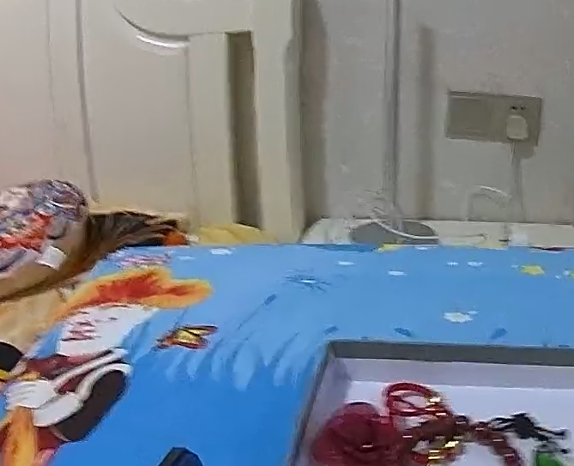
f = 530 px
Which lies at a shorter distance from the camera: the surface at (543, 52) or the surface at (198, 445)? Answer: surface at (198, 445)
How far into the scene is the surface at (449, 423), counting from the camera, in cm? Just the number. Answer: 26.6
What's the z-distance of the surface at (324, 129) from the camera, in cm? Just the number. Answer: 97.2
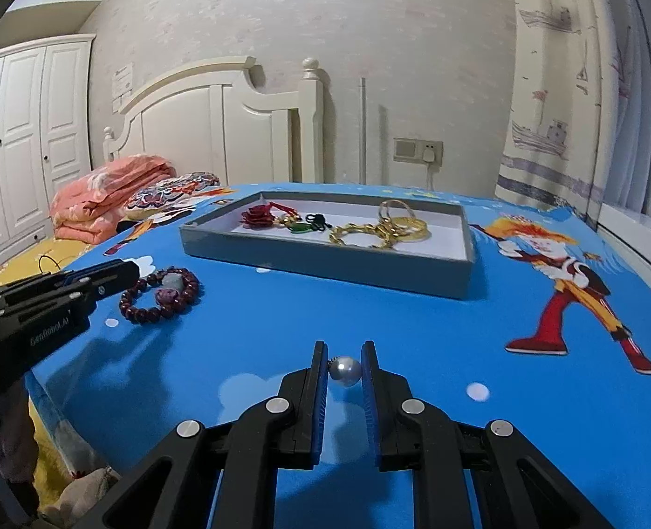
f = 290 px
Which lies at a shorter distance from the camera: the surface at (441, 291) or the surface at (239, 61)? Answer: surface at (441, 291)
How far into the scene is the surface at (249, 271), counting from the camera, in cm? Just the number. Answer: 25.8
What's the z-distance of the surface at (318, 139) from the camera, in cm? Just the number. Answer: 99.1
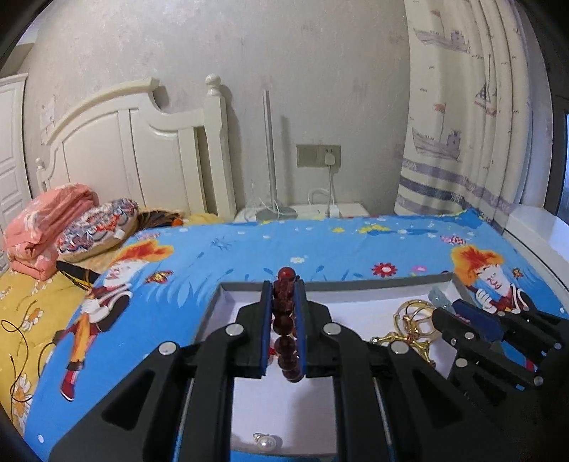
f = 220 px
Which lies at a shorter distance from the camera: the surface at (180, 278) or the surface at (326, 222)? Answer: surface at (180, 278)
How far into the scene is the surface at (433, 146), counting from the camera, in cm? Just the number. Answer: 48.3
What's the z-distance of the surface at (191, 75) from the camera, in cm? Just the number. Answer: 65.5
